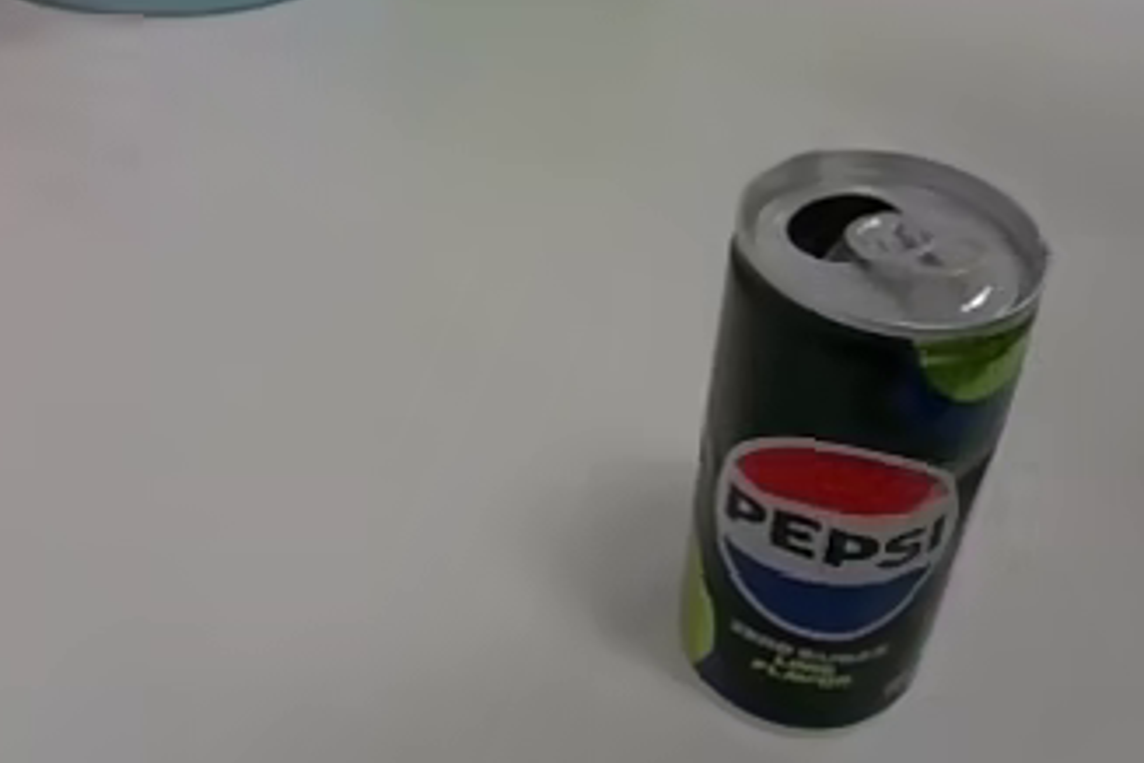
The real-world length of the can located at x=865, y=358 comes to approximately 11.2cm.
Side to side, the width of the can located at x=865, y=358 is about 5.1cm.
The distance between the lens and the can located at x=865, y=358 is 21.4cm.
